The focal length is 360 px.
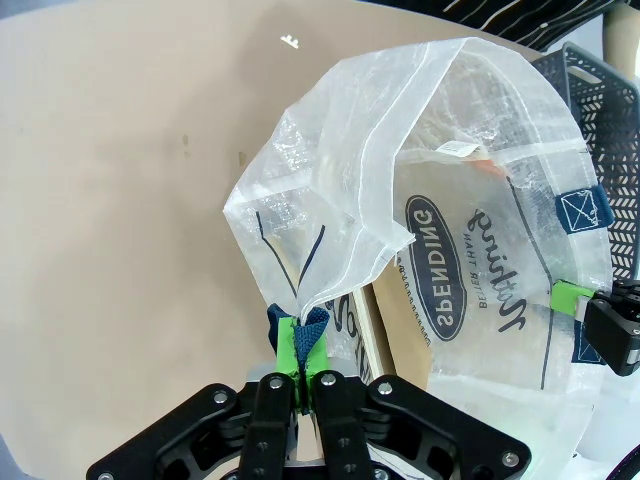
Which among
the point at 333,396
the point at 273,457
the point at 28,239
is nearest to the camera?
the point at 273,457

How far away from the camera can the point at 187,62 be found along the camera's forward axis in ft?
1.010

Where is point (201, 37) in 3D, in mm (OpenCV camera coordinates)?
(-129, -225, 307)

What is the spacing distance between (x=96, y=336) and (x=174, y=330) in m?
0.089

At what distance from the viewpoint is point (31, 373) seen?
11.78 inches

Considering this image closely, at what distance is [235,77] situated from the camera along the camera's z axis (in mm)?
326

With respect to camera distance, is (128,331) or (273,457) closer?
(273,457)

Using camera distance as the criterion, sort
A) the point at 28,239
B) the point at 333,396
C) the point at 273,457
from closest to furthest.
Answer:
the point at 273,457 < the point at 333,396 < the point at 28,239

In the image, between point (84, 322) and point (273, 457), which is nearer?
point (273, 457)

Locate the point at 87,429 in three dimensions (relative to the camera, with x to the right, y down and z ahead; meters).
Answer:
(-0.285, 0.204, 0.328)

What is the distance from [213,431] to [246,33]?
0.366 metres

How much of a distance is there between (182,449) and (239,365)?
302 millimetres

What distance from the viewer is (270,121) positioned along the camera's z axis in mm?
344

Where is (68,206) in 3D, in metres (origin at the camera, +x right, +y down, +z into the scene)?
(-0.259, -0.051, 0.295)

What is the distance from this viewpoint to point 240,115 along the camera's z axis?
1.096 ft

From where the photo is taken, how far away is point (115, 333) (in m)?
0.328

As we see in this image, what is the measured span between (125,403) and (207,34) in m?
0.408

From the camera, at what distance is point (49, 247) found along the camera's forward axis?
293mm

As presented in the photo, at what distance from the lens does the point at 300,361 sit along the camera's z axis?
0.124m

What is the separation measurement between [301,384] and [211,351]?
0.272m

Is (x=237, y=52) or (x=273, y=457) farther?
(x=237, y=52)

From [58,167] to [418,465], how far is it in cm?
38.5

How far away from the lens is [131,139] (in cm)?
30.5
